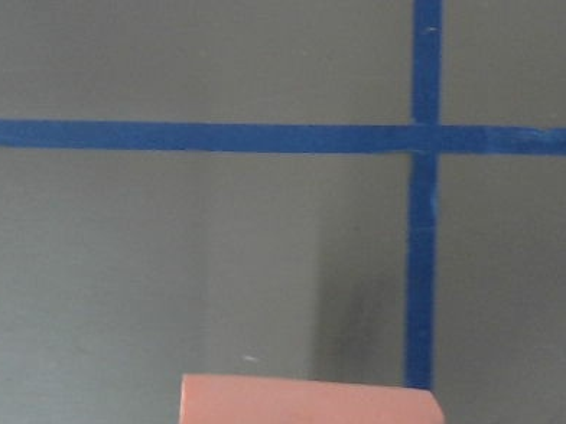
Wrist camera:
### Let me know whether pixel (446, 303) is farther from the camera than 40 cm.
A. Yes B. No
B. No

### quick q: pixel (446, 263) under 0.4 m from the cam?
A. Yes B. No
A. Yes

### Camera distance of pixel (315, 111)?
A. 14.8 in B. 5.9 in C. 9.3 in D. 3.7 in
C. 9.3 in

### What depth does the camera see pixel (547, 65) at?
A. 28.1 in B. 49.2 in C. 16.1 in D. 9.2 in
D. 9.2 in

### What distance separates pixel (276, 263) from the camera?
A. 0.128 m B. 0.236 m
B. 0.236 m

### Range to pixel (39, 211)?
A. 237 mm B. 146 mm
A. 237 mm

